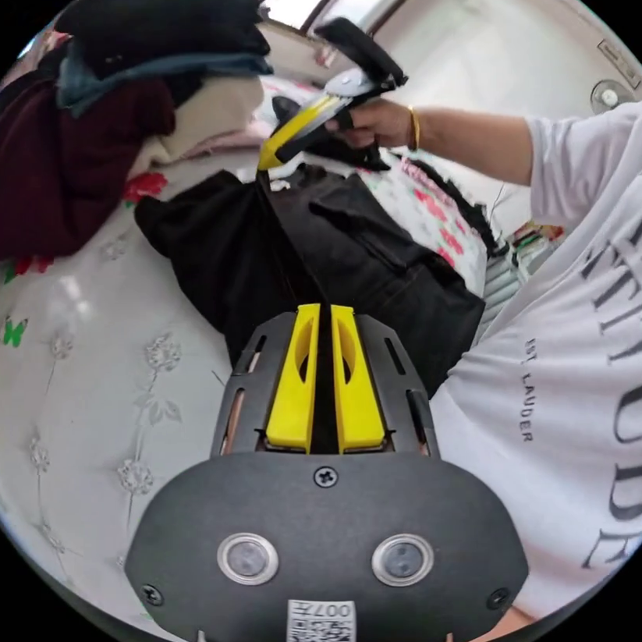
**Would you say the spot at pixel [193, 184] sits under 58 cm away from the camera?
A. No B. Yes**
B. Yes

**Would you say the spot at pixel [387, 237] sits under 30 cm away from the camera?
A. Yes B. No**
B. No

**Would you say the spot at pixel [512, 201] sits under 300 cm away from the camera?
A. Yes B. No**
A. Yes

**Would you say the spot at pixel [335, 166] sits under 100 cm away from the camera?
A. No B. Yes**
B. Yes

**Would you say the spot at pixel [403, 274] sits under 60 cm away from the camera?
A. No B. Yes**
B. Yes

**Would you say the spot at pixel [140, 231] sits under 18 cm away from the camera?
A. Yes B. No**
B. No

